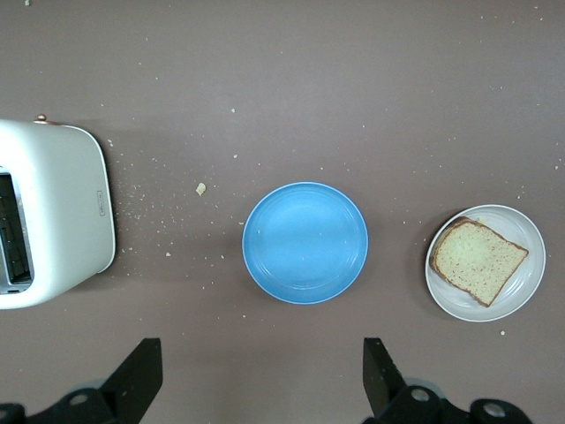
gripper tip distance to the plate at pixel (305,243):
40 cm
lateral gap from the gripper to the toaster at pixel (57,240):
26 cm left
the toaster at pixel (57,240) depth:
40 cm
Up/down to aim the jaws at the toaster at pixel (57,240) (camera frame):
up
